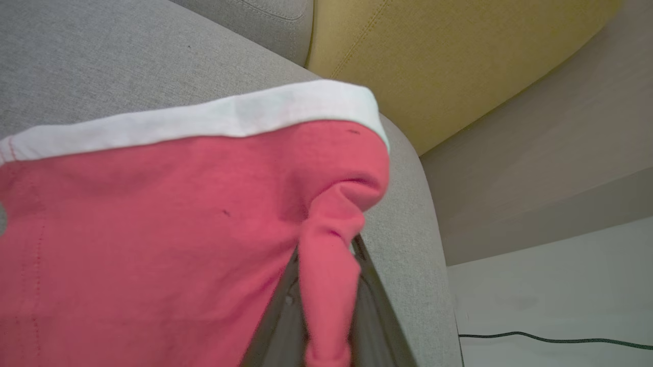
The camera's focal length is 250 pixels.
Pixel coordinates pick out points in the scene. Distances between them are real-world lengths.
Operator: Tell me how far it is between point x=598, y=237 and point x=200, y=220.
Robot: 0.70 metres
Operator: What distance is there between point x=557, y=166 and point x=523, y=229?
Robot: 0.14 metres
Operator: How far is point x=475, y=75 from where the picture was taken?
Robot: 0.37 metres
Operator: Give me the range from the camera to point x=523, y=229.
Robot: 0.46 metres
